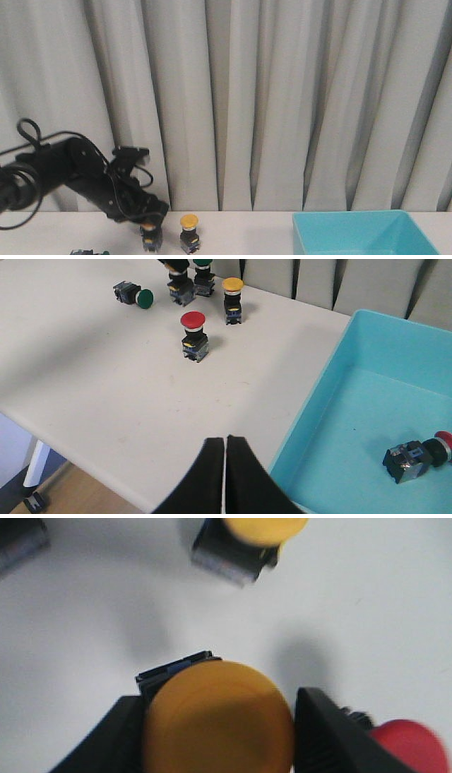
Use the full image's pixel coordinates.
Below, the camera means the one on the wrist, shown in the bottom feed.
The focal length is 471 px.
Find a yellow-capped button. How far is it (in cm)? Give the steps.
Position in the image: (216, 740)
Opposite edges: (142, 743), (292, 732)
Size in the image = √((292 − 142)² + (743 − 732)²) = 150 px
Physical size ≈ 3.5 cm
Depth = focal length × physical size / size in the image = 471 × 3.5 / 150 = 11.0 cm
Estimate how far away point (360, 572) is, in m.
0.288
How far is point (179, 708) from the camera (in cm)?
10.7
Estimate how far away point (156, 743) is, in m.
0.105
